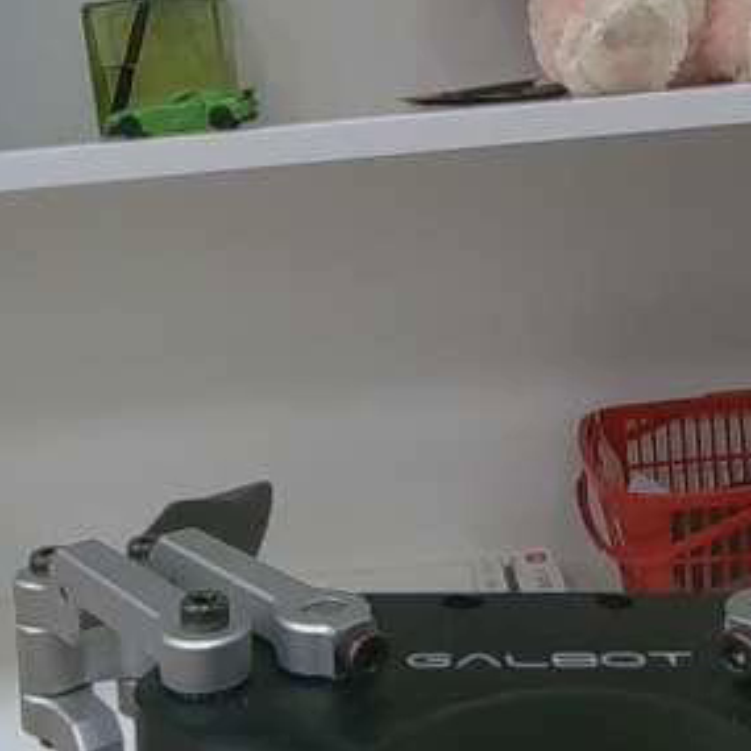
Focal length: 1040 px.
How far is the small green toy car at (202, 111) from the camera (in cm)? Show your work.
Real span ≈ 7.9 cm
Edge pixels: (108, 120), (257, 107)
Span in the image = √((257 - 108)² + (120 - 107)²) = 150 px
Distance from the camera = focal length · real span / span in the image = 1040 · 7.9 / 150 = 54.8 cm
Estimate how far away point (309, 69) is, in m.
0.725
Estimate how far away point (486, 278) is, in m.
0.747
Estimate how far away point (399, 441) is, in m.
0.767
